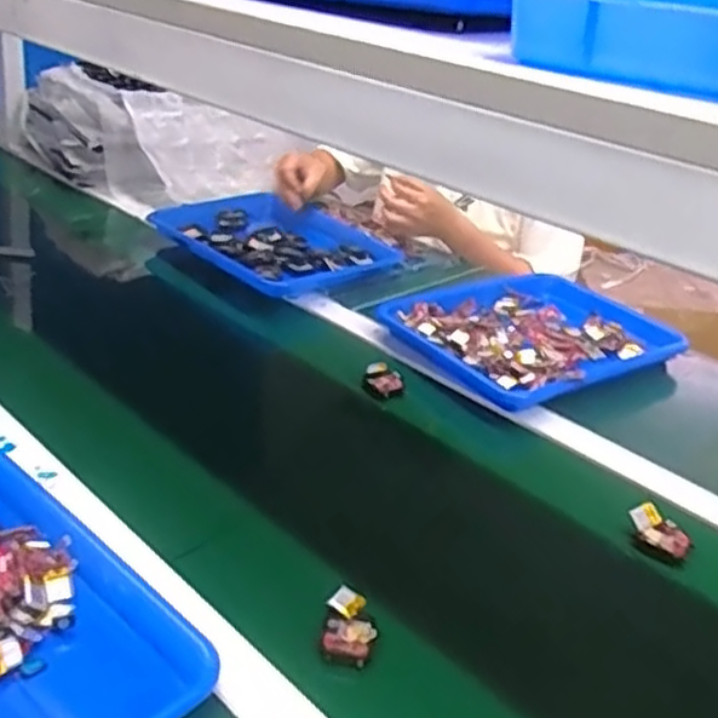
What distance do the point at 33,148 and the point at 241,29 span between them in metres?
1.171

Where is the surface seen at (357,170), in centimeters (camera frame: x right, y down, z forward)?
(-0.2, -32.5, 140.7)

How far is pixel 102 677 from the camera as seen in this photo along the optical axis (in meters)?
0.557

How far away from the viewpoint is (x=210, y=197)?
50.14 inches

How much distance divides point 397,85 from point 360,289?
0.755 m

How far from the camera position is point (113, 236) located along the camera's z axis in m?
1.384

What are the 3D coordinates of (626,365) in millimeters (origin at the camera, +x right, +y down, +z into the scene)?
(306, 5, 965)

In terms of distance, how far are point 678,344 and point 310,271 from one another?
46.6cm

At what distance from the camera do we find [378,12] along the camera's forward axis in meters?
0.447

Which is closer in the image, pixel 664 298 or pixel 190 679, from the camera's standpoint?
pixel 190 679

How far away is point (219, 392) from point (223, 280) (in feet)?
2.164

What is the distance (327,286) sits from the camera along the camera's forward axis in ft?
3.518

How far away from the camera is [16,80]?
1.418 m

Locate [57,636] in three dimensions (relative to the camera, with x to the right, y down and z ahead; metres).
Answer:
(-0.200, 0.181, 0.581)

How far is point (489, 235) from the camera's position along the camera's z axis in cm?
128.2

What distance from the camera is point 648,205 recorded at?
304 millimetres

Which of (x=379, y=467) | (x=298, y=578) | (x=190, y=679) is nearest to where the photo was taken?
(x=190, y=679)

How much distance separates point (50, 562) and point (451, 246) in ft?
2.546

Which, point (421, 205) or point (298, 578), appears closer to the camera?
point (298, 578)

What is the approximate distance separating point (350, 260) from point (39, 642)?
659 mm

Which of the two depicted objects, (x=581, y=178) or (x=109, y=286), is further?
(x=109, y=286)

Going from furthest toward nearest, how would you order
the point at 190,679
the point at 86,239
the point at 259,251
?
the point at 86,239
the point at 259,251
the point at 190,679

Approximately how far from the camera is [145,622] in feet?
1.935
